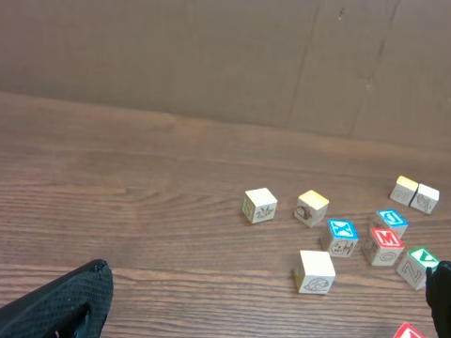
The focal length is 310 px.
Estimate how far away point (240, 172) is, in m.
0.46
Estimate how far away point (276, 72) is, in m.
0.58
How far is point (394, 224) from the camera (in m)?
0.38
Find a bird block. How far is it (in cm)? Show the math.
Location: (338, 236)
Endpoints: (324, 230), (355, 245)
Size in pixels = √((355 - 324)² + (245 - 230)²) = 34 px
Actual size ≈ 3.7 cm
Depth = focal length · actual size / size in pixels = 310 · 3.7 / 34 = 33.7 cm
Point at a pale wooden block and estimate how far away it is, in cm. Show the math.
Location: (314, 271)
Endpoints: (313, 292), (315, 250)
Size in pixels = √((315 - 313)² + (292 - 250)²) = 42 px
Actual size ≈ 4.0 cm
Depth = focal length · actual size / size in pixels = 310 · 4.0 / 42 = 29.5 cm
